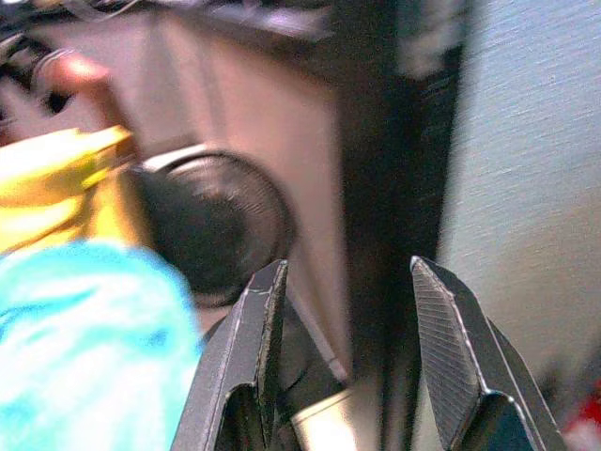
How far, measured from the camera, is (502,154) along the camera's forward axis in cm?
29.8

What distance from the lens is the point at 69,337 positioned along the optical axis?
0.252 m

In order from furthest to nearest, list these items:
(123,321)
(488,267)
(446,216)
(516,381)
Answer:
(488,267), (446,216), (123,321), (516,381)

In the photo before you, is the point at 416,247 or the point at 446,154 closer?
the point at 446,154

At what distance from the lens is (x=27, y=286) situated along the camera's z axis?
27.7 cm

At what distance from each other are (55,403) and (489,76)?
0.332 metres

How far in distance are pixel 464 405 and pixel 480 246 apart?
308 millimetres

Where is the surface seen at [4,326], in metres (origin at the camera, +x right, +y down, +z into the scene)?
(-0.201, 0.070, 0.254)

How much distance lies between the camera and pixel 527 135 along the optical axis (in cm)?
29.4

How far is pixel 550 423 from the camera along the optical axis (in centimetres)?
6.3

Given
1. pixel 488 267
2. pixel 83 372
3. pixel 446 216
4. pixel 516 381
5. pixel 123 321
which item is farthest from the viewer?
pixel 488 267

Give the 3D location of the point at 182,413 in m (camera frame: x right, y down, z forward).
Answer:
(-0.021, 0.033, 0.065)

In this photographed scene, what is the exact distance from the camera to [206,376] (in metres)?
0.070

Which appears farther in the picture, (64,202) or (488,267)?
(488,267)

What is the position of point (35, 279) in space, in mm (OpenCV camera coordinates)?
(-200, 43, 281)

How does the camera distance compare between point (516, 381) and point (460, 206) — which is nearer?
point (516, 381)

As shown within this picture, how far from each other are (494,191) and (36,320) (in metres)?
0.359

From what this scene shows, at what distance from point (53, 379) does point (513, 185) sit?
1.175 ft

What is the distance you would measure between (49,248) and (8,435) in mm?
143

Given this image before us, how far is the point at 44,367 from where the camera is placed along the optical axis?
0.757 ft

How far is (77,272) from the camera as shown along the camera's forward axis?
0.291 meters

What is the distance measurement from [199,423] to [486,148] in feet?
0.944

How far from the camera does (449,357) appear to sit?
0.262ft
